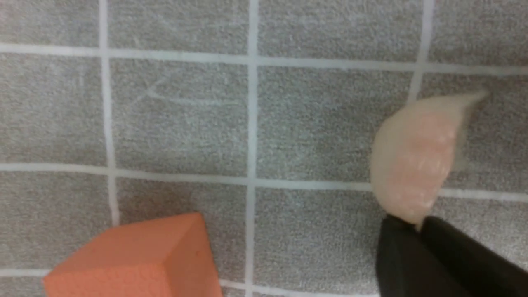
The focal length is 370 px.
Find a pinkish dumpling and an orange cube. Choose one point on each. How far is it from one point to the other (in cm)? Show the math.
Pinkish dumpling: at (420, 136), depth: about 10.7 cm
Orange cube: at (147, 260), depth: about 9.7 cm
Gap in the image plane: about 8.2 cm
Depth gap = 10.7 - 9.7 = 1.0 cm
Straight-line distance = sqrt(gap in the image plane^2 + depth gap^2) = sqrt(8.2^2 + 1.0^2) = 8.3 cm
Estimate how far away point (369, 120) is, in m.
0.12
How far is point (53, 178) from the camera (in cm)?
12.9
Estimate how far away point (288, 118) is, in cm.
11.8
